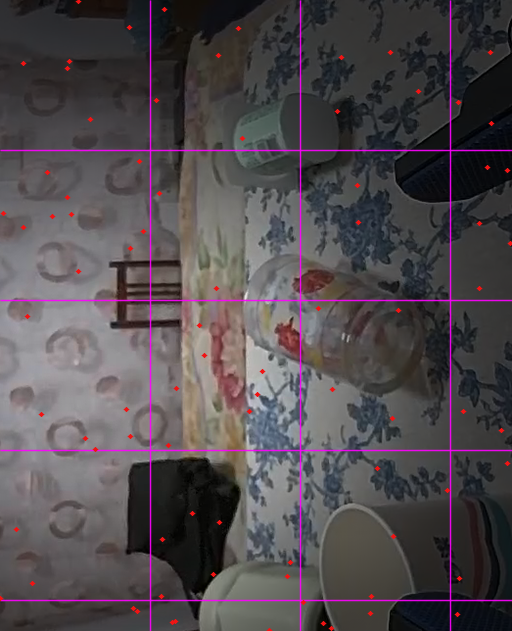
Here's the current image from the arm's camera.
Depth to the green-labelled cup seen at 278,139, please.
The depth is 0.37 metres.
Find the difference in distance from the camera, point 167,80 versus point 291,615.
About 1.85 metres.
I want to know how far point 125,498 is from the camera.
Roughly 2.21 metres from the viewpoint.
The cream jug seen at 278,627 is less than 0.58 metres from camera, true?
yes
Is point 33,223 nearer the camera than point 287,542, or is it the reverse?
point 287,542
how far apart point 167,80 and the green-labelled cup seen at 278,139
Just about 1.99 metres.
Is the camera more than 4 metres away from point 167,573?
no
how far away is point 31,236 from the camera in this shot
2.05 metres.
